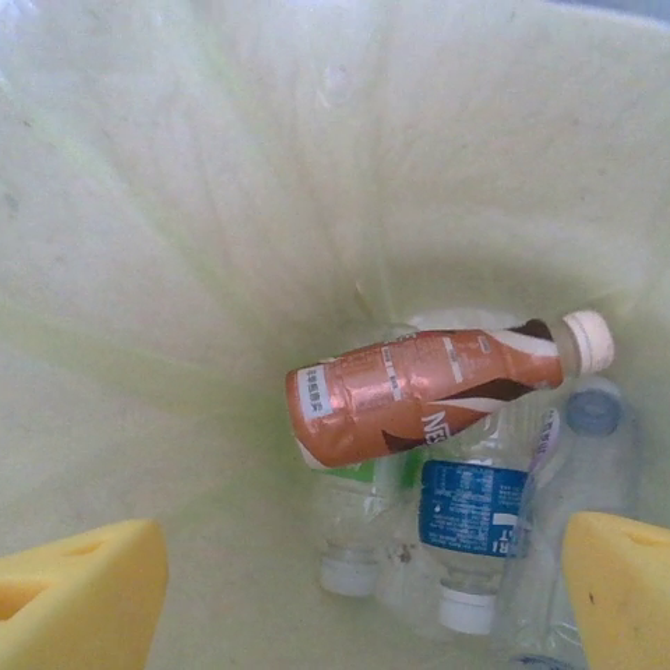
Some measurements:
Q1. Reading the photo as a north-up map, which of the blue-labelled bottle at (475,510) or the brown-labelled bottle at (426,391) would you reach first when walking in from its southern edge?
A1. the blue-labelled bottle

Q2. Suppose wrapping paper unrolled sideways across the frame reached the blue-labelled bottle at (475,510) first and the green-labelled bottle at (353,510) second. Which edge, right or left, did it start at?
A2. right

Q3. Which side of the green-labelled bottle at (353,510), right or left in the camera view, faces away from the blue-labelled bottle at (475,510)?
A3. left

